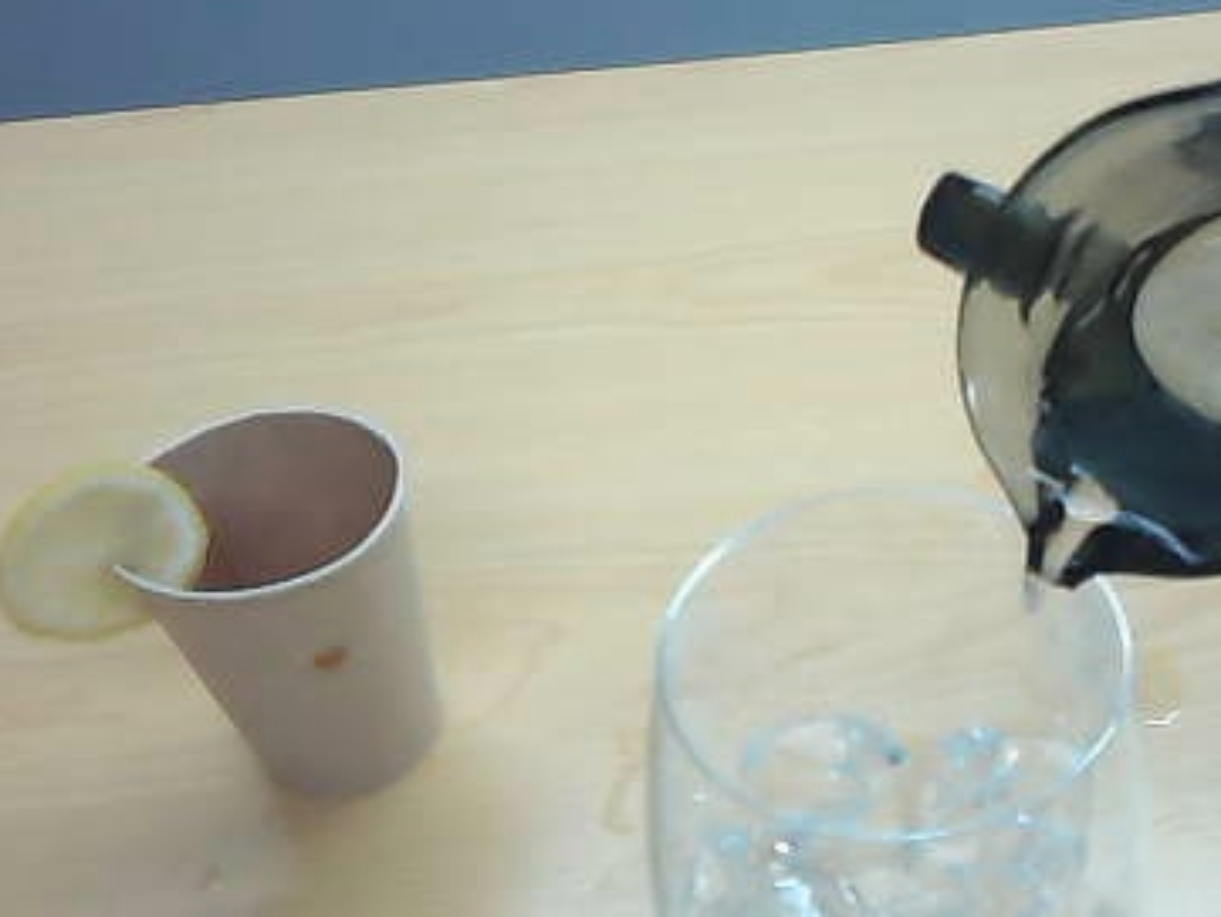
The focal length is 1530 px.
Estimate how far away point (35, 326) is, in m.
0.62
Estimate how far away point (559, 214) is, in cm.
66.4
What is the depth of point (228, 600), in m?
0.38
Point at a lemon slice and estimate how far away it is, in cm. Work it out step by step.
Position in the image: (120, 516)
Edge pixels: (62, 482), (133, 625)
Size in pixels = √((133 - 62)² + (625 - 482)²) = 160 px
Physical size ≈ 4.1 cm
Distance from the camera = focal length · physical size / size in pixels = 1530 · 4.1 / 160 = 39.2 cm
